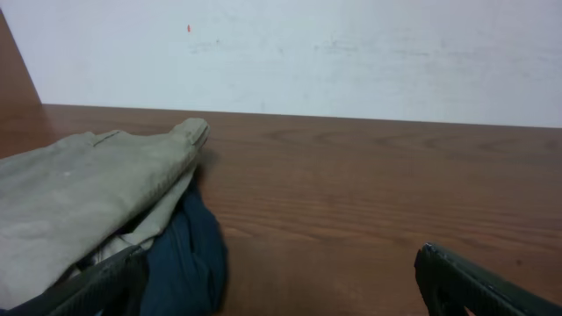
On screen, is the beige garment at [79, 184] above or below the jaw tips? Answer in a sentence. The beige garment at [79, 184] appears above the jaw tips in the picture.
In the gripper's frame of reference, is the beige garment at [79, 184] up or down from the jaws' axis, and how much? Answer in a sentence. It's 62 millimeters down in the gripper's frame.
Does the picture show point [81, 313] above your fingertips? No.
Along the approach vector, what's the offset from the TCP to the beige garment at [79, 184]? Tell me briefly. Looks like 148 millimeters.
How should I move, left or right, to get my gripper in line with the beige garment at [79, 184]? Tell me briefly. Confirmed: left.
